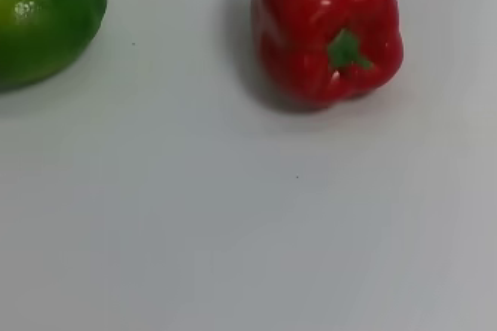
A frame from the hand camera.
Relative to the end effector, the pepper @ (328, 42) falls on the right.
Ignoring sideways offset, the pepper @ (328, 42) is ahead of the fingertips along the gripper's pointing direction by 29cm.
